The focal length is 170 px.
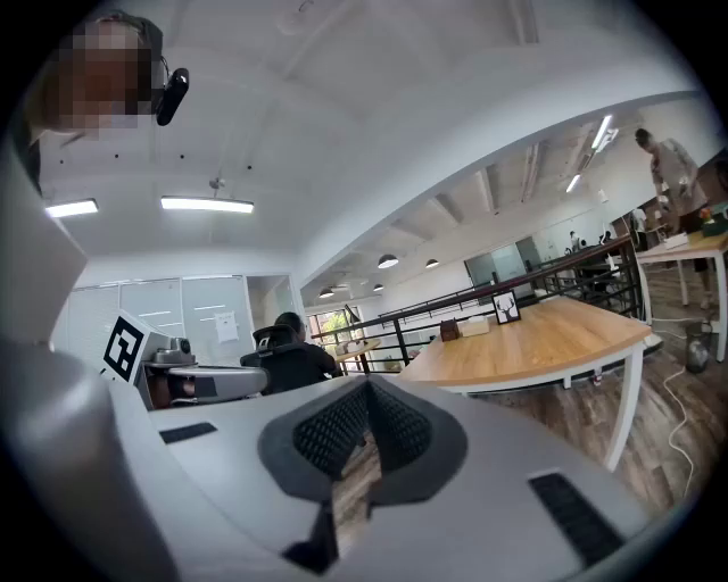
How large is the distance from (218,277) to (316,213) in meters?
2.21

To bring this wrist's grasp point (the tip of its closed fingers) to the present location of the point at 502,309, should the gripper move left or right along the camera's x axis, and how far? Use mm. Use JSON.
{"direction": "right", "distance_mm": 881}

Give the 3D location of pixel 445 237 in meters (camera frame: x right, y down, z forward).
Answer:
(3.343, -2.353, 6.761)

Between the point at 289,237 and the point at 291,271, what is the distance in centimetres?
88.3

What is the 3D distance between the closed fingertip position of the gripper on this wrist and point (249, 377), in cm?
12.0

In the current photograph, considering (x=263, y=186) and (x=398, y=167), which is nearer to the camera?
(x=398, y=167)

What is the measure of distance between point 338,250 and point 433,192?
1.61 meters

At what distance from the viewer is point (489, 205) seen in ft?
15.73

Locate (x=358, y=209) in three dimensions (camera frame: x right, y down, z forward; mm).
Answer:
(-115, -1203, 2359)

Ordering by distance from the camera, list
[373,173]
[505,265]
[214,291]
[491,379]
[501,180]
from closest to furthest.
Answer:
[491,379] → [373,173] → [214,291] → [501,180] → [505,265]

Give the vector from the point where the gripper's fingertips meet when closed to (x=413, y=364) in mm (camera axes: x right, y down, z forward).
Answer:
(257, 335, 759)

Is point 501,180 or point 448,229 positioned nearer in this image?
point 501,180

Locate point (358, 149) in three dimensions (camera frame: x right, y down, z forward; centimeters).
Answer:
(-12.7, -230.2, 229.9)

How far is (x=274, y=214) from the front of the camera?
3194 millimetres

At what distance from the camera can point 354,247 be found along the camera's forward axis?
265.6cm

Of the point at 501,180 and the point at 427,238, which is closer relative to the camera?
the point at 501,180

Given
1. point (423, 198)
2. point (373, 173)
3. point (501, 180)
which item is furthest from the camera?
point (501, 180)

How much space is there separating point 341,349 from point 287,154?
9.686 ft

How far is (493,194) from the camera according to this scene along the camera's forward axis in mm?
4292

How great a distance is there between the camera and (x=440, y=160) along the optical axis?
4.941ft

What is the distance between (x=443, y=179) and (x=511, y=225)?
5979 millimetres

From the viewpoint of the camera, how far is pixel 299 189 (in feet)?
9.40

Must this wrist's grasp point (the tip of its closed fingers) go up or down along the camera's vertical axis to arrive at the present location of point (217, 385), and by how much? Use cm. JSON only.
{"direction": "down", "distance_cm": 3.4}

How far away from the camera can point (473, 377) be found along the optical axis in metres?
0.51

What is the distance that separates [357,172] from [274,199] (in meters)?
1.71

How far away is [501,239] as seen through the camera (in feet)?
17.90

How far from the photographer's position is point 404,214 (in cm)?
204.2
